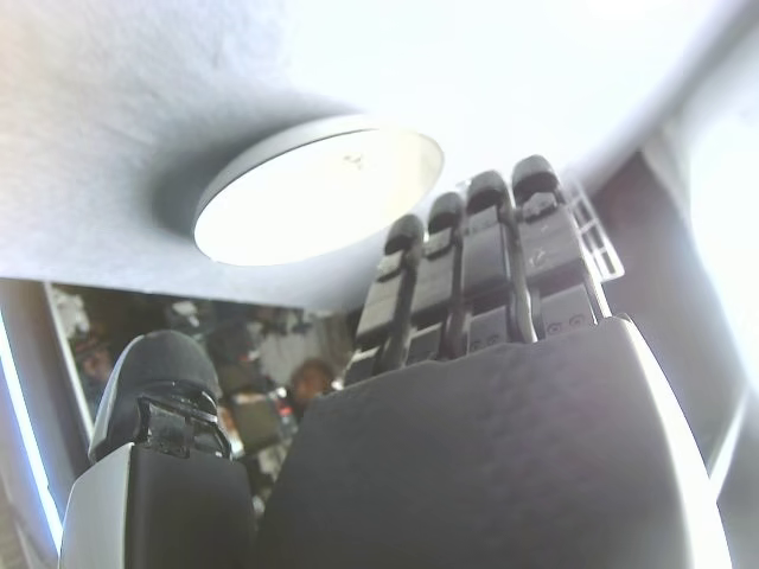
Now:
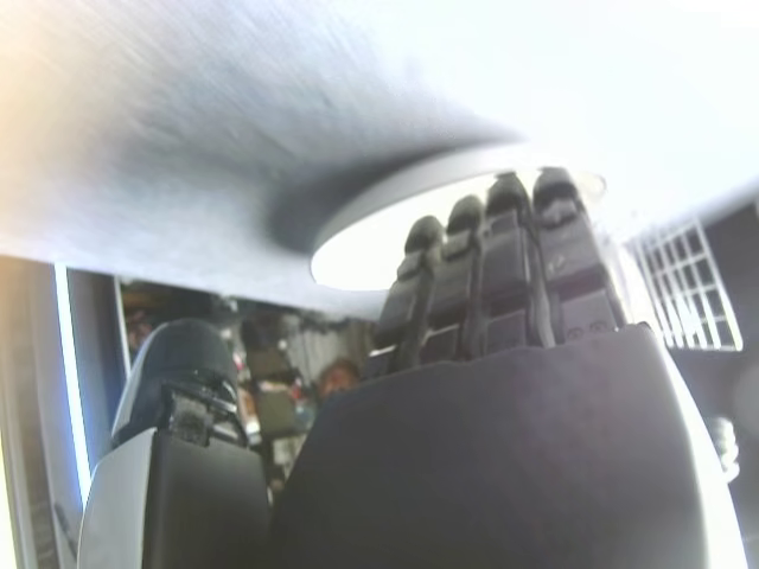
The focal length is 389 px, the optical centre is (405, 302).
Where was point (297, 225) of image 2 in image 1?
[181, 208]
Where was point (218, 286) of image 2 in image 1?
[135, 283]
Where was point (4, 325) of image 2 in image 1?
out of view
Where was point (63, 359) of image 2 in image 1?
[9, 388]
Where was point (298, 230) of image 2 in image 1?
[185, 212]
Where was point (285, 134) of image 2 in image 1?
[125, 118]
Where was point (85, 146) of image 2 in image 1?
out of view
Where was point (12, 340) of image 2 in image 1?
out of view
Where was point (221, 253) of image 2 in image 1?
[120, 245]
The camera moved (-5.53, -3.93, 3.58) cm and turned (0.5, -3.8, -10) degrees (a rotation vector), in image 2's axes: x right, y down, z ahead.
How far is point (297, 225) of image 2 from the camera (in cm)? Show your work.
Match in image 1: (181, 208)
Lens distortion: small
Corrected for the turn = (181, 208) rotated by (-0.5, 3.8, 10) degrees = (233, 181)
Shift in x = 233 - 297 = -64 px
Pixels from centre = 233 - 405 = -172 px
Depth = (focal length · move right - pixels from centre · move ahead) / shift = (389 · (-5.53) - (-172) · 3.58) / (-64) = (-2151.17 - (-615.76)) / (-64) = -1535.41 / (-64) = 24.0 cm
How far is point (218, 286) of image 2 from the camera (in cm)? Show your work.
Match in image 1: (135, 283)
Lens distortion: small
Corrected for the turn = (135, 283) rotated by (-0.5, 3.8, 10) degrees = (178, 245)
Shift in y = 245 - 286 = -41 px
Pixels from centre = 245 - 302 = -57 px
Depth = (focal length · move down - pixels from centre · move ahead) / shift = (389 · (-3.93) - (-57) · 3.58) / (-41) = (-1528.77 - (-204.06)) / (-41) = -1324.71 / (-41) = 32.3 cm
